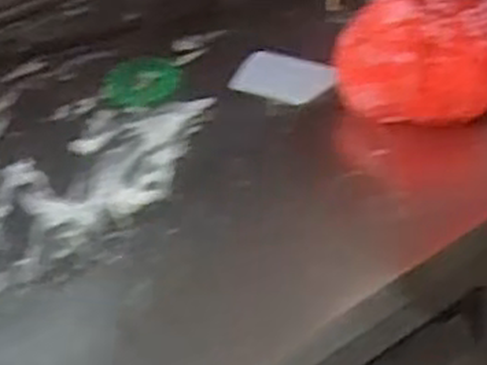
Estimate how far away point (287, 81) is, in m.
1.198
